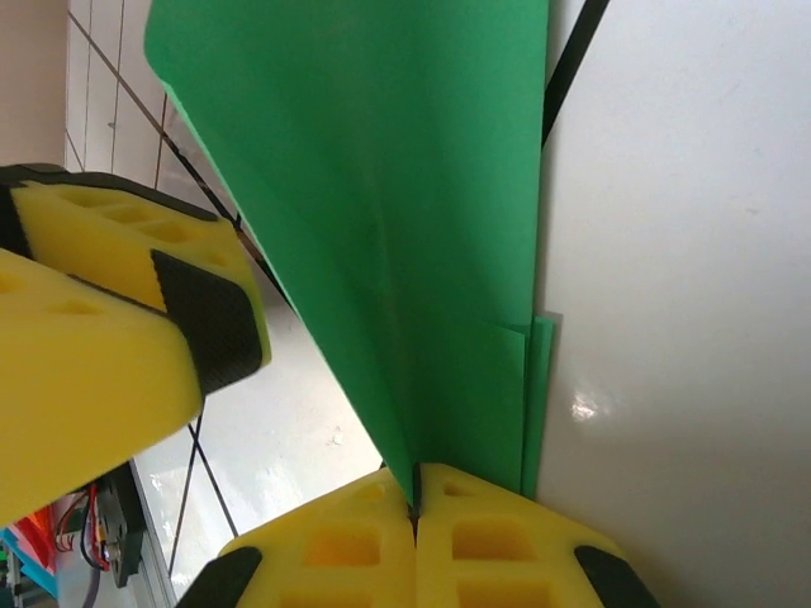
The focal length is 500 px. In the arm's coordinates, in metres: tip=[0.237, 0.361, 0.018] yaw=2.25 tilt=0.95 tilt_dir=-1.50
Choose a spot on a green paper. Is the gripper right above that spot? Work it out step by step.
Green paper: at (406, 215)
Spot straight below the gripper: (446, 484)
Error right in the picture ≈ 0.002 m
Error up in the picture ≈ 0.051 m
Picture right, in the arm's axes = (cos(yaw), sin(yaw)) = (cos(2.25), sin(2.25)) = (-0.628, 0.778)
Picture up, in the arm's axes = (-sin(yaw), cos(yaw)) = (-0.778, -0.628)
Move = error right × picture right + error up × picture up = 0.002 × (-0.628, 0.778) + 0.051 × (-0.778, -0.628) = (-0.041, -0.030) m
New position = tip + move = (0.237, 0.361) + (-0.041, -0.030) = (0.196, 0.331) m
Distance to move = √((-0.041)² + (-0.030)²) = 0.051 m
Lined up (within 0.02 m)? 0.051 ≥ 0.02, so no
